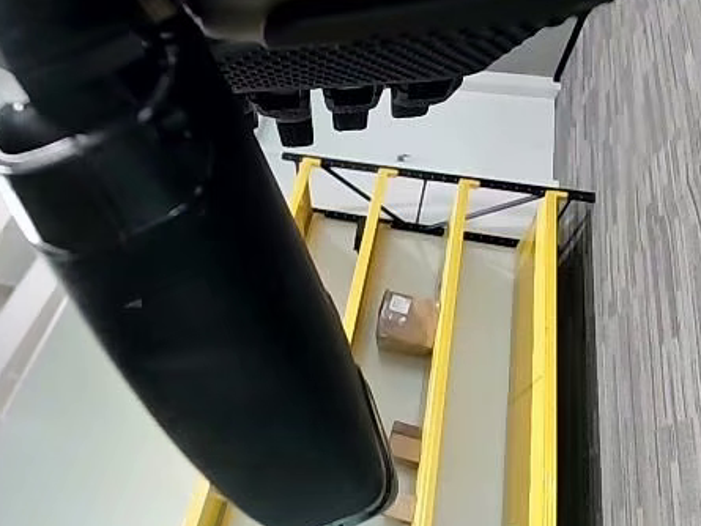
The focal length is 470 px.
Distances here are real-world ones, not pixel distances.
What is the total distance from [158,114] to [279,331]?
0.102 feet

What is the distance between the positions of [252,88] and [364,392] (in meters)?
0.058

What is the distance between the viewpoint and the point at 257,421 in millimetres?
70

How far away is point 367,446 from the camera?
86mm

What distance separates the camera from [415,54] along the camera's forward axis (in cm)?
7.0

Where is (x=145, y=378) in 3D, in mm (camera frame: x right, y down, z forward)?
(-28, 16, 63)

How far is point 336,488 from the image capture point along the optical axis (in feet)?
0.278

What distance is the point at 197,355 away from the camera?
0.062 meters

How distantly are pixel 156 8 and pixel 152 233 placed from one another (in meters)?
0.025

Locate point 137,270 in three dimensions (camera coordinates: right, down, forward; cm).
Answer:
(-2.6, 0.1, 5.5)

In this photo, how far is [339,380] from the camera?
0.075m

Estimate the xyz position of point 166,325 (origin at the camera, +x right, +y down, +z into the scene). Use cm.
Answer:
(-2.4, 0.8, 5.9)

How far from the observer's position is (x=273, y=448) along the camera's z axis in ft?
0.241

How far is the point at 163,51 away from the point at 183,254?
23 millimetres

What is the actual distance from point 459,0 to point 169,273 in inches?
1.83

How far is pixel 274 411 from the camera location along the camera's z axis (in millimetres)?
69

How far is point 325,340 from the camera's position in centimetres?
7.1
